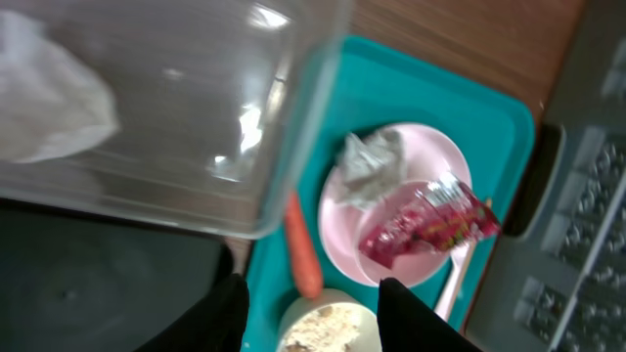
### In the picture, is moving to the red wrapper from the centre a move away from or towards the left edge?
away from

### If the image were mirrored left to right before planning, on which side, right or left, would the pink plate @ [433, 154] appear?
left

### After a vertical flip of this frame, where would the pink plate @ [433, 154] appear: left or right?
right

### If the red wrapper and the orange carrot are sorted by x with reverse=False, which ends up last, the orange carrot or the red wrapper?
the red wrapper

